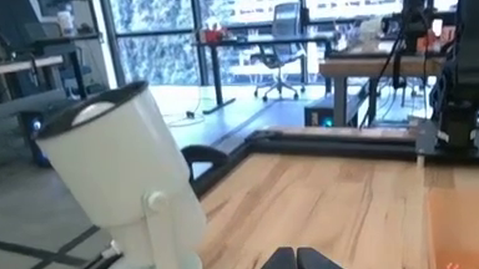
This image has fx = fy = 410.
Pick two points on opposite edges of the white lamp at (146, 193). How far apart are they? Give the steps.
Physical size ~ 9.2 cm
Opposite edges: (91, 218), (187, 176)
Size in pixels = sqrt((187 - 91)**2 + (218 - 176)**2) = 105 px
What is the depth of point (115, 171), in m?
0.329
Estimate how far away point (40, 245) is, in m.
2.200
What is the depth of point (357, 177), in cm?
64.5
